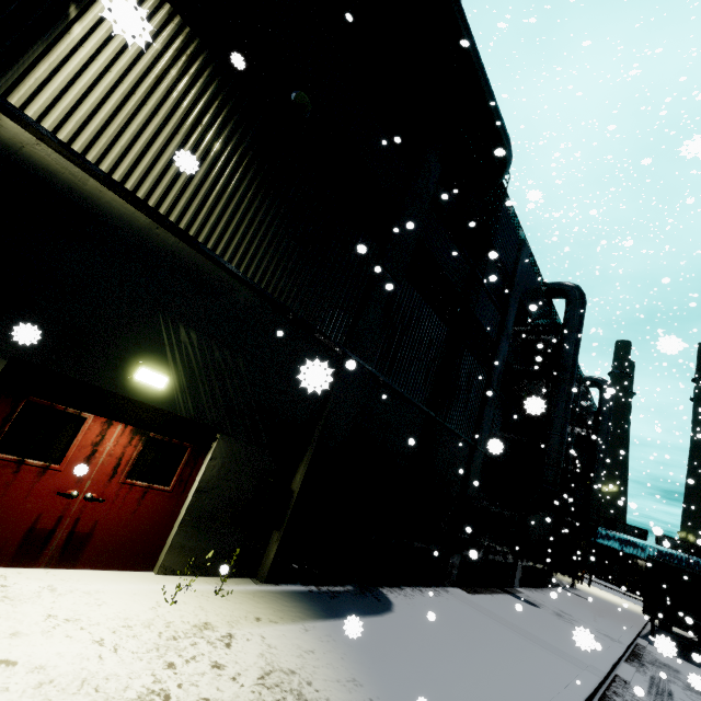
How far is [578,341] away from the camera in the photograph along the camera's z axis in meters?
18.1

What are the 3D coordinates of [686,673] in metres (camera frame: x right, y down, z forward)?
(13.39, 12.86, 13.98)

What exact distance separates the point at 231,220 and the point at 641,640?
83.7 ft

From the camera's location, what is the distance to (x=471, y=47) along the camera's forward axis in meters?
9.34

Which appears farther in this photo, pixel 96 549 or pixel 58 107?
pixel 96 549

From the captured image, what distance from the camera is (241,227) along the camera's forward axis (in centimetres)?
630

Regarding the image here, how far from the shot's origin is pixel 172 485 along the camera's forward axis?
18.7 ft

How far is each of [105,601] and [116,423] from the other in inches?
87.9

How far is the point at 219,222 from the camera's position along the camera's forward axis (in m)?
6.01

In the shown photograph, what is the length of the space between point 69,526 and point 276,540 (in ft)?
11.4

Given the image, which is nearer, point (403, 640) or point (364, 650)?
point (364, 650)

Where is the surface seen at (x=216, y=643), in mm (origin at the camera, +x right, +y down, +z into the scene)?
(-1673, 3654, 4371)

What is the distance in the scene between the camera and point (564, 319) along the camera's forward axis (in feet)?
61.9

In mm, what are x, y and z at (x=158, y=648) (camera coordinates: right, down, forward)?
(-2146, 3331, 3912)

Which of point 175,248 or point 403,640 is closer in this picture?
point 175,248

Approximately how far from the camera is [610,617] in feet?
63.8

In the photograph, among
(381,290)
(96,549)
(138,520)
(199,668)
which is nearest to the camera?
(199,668)

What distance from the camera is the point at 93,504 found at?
4.96 metres

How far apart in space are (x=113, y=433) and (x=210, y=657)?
3.16m

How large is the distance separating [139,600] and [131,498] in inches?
53.3

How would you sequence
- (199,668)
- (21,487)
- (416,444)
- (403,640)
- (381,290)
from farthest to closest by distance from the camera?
(416,444) > (381,290) > (403,640) > (21,487) > (199,668)

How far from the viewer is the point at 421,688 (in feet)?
16.8

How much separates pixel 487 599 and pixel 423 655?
8015mm
